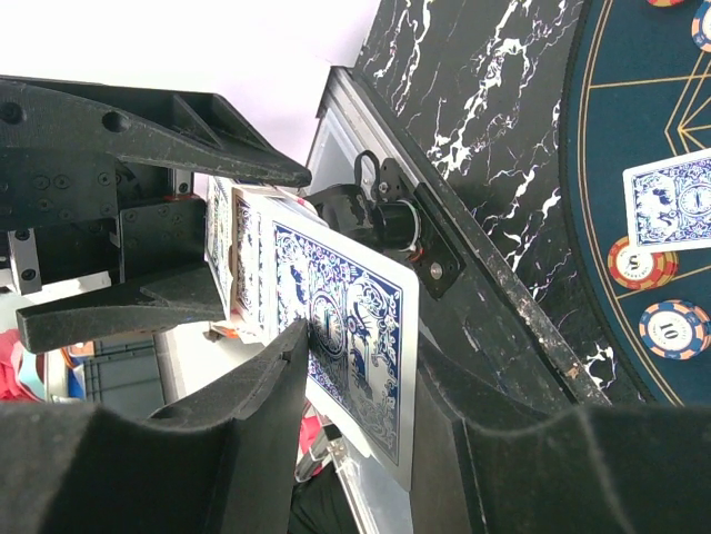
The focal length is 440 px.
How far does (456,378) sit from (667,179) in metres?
0.298

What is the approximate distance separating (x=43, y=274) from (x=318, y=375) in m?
0.147

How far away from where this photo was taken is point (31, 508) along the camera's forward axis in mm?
29

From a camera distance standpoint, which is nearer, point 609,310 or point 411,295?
point 411,295

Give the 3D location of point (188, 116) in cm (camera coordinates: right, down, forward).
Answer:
(-7.8, -7.2, 20.1)

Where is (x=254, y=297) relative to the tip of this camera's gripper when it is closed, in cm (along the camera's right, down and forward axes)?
(-4.0, -0.9, 3.0)

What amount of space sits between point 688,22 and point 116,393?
93.91 inches

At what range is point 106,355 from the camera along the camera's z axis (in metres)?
2.241

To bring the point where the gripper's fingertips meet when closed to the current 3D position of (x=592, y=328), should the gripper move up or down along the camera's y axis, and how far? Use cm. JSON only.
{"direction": "down", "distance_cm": 2.9}

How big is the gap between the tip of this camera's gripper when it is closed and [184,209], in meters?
0.136

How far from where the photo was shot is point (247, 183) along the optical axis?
0.183 m

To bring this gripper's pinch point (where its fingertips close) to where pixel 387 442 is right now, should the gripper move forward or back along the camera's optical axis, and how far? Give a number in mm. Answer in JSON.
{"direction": "back", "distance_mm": 33}

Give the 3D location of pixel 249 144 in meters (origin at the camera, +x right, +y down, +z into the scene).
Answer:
(-0.051, -0.061, 0.210)

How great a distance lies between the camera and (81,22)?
51.6 cm

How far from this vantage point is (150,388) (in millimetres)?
2139

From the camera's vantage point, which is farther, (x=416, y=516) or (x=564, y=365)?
(x=564, y=365)

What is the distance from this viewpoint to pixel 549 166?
387mm

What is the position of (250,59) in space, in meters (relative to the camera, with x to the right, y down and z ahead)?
(-0.154, -0.309, 0.632)

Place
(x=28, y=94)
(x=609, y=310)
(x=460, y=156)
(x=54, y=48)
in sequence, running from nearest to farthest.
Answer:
(x=28, y=94), (x=609, y=310), (x=460, y=156), (x=54, y=48)

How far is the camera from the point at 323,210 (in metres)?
0.483

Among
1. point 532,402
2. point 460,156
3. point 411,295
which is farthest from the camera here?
point 460,156

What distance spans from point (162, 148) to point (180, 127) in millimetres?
35

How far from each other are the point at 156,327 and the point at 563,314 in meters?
0.337

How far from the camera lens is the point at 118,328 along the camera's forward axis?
0.696 feet

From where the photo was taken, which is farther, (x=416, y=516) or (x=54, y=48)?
(x=54, y=48)

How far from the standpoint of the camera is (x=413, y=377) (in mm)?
104

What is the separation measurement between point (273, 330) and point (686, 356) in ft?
0.960
